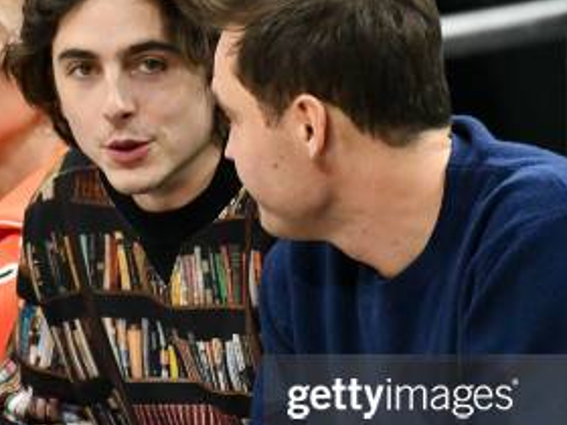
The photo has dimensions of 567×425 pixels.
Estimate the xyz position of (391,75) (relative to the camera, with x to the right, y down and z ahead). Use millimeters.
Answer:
(125, -158, 6140)

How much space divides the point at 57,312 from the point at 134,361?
0.60 feet

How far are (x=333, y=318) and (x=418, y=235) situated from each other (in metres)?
0.22

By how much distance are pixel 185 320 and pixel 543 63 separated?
15.6ft

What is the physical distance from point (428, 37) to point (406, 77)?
0.07m

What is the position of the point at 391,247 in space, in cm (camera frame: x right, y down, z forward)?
(13, 4, 629)

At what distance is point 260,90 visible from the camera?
627cm

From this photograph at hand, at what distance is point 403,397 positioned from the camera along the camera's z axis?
6257 millimetres

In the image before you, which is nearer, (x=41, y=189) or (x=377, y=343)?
(x=377, y=343)

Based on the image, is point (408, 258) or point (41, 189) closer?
point (408, 258)

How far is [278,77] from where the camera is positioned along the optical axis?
6.21 meters

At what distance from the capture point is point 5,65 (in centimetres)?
756

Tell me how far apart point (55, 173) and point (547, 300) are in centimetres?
162

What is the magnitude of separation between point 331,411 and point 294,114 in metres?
0.40

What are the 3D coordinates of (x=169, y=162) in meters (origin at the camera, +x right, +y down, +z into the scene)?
(-0.15, -0.07, 7.05)

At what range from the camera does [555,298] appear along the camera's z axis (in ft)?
19.5

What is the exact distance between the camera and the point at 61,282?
724cm

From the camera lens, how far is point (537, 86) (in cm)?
1169

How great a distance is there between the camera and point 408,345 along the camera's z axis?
247 inches

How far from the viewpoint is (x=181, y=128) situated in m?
7.07
